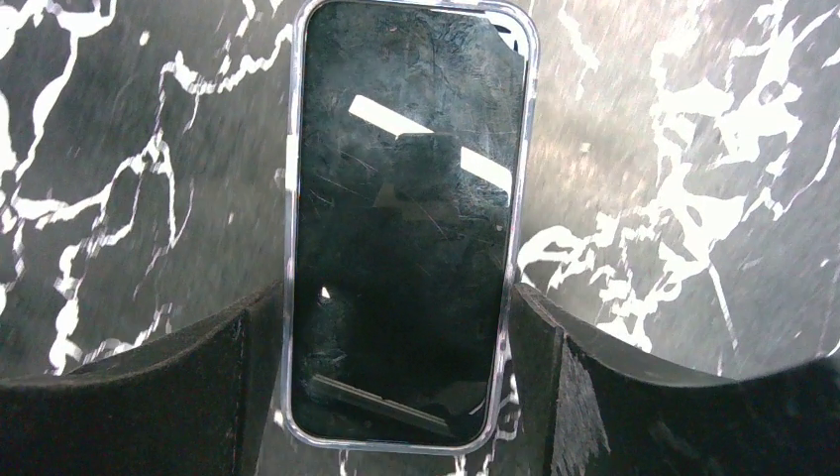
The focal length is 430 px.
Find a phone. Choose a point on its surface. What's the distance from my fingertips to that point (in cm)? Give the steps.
Where the fingertips would meet: at (398, 293), depth ≈ 14.9 cm
Phone: at (415, 69), depth ≈ 13.9 cm
Ahead = object depth − fingertip depth = 13.9 − 14.9 = -1.0 cm
Right of the fingertips ≈ 0.6 cm
Down from the fingertips ≈ -7.4 cm
Straight-line distance = √(ahead² + right² + down²) = √((-1.0)² + 0.6² + (-7.4)²) = 7.5 cm
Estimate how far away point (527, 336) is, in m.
0.119
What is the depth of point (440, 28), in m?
0.138
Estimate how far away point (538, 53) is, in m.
0.138
